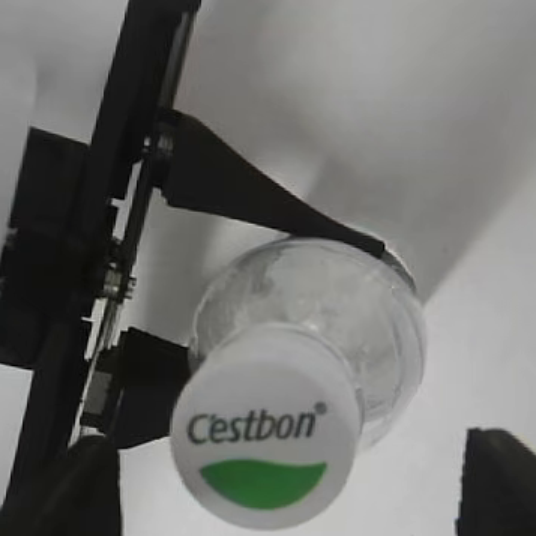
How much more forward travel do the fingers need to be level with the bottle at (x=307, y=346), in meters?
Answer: ~0.017 meters
